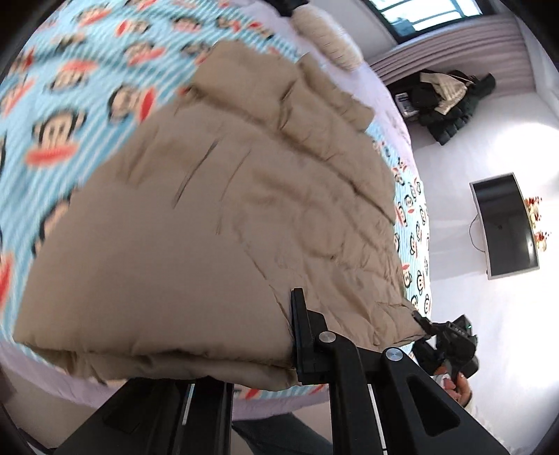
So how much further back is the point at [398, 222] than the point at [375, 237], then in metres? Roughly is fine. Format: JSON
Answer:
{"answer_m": 0.22}
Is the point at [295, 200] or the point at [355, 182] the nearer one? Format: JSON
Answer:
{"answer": "point at [295, 200]"}
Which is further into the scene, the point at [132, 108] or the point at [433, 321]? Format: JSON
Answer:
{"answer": "point at [433, 321]"}
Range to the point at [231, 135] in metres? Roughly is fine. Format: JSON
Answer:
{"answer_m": 0.22}
